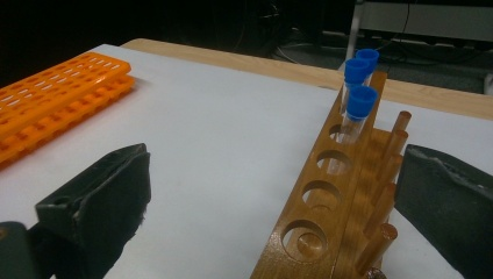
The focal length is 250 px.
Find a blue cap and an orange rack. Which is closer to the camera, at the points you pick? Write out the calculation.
Blue cap: pixel (363, 95), depth ≈ 15.6 cm
Orange rack: pixel (55, 98), depth ≈ 34.7 cm
Depths: 15.6 < 34.7
Closer: blue cap
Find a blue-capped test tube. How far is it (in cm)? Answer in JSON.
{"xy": [369, 55], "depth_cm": 19.6}
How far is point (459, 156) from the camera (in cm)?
26.8
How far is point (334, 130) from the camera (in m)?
0.20
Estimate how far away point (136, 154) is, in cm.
7.8
